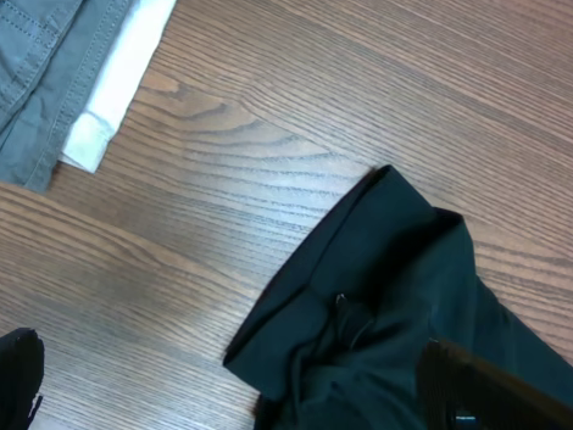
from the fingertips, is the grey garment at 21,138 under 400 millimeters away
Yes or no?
Yes.
